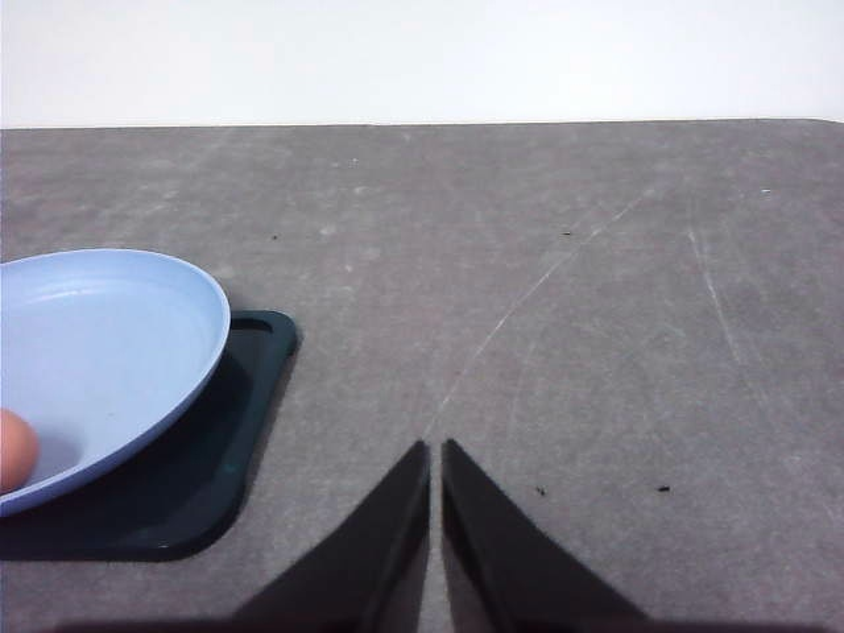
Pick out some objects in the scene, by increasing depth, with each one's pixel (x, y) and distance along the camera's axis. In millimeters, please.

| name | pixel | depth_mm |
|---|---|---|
| orange round object | [19, 443] | 243 |
| black tray | [177, 496] | 253 |
| light blue bowl | [103, 350] | 332 |

